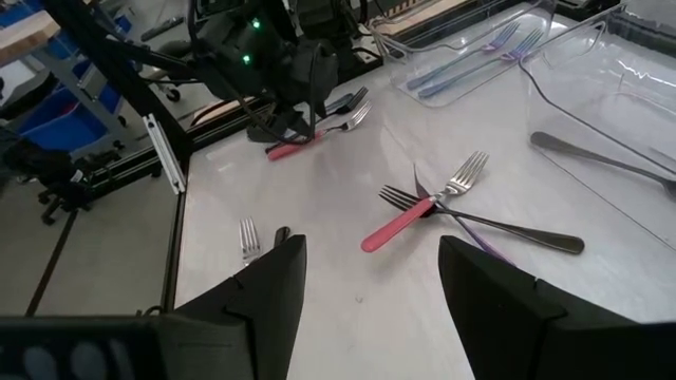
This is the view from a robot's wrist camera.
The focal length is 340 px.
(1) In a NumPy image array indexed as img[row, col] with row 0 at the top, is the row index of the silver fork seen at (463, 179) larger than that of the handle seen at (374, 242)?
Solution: No.
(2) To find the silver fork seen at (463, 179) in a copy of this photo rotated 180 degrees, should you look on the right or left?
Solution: Left.
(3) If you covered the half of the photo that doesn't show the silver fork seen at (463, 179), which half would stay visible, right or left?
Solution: Right.
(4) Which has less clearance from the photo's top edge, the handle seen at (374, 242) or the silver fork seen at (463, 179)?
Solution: The silver fork.
